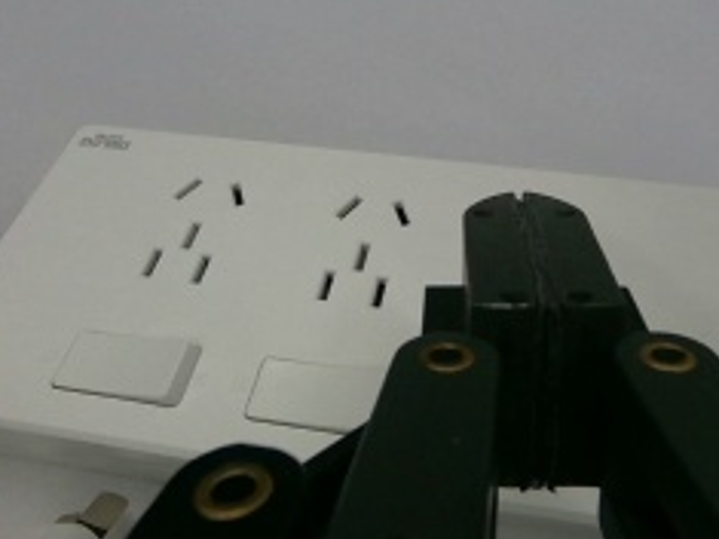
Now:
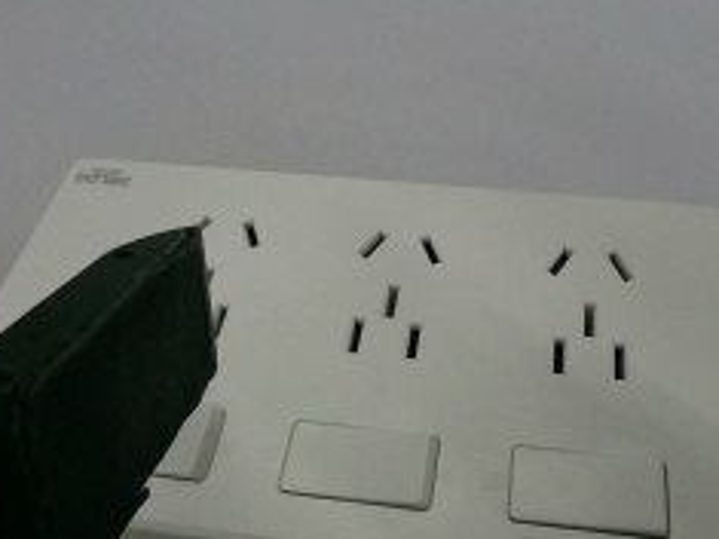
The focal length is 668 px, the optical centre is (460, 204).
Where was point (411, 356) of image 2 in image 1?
[376, 305]
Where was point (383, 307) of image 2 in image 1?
[354, 262]
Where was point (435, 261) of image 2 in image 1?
[405, 223]
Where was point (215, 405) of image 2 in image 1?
[192, 341]
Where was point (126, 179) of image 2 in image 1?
[127, 143]
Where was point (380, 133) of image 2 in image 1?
[368, 118]
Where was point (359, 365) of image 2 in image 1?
[327, 312]
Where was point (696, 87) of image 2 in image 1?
[669, 85]
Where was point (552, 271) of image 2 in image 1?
hidden
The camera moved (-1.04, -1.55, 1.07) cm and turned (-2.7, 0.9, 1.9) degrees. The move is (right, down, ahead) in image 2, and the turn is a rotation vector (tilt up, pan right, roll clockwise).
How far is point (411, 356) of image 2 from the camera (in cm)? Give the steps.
In image 1: (376, 305)
Lens distortion: small
Without the rotation = (376, 305) rotated by (2.7, -0.9, -1.9) degrees = (369, 276)
Shift in y = 276 - 356 = -80 px
Pixels from centre = 276 - 204 = 72 px
Depth = (focal length · move down - pixels from centre · move ahead) / shift = (668 · (-1.55) - 72 · 1.07) / (-80) = (-1035.4 - 77.04) / (-80) = -1112.44 / (-80) = 13.9 cm
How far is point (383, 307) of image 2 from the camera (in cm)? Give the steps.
In image 1: (354, 262)
Lens distortion: small
Without the rotation = (354, 262) rotated by (2.7, -0.9, -1.9) degrees = (345, 234)
Shift in y = 234 - 307 = -73 px
Pixels from centre = 234 - 204 = 30 px
Depth = (focal length · move down - pixels from centre · move ahead) / shift = (668 · (-1.55) - 30 · 1.07) / (-73) = (-1035.4 - 32.1) / (-73) = -1067.5 / (-73) = 14.6 cm
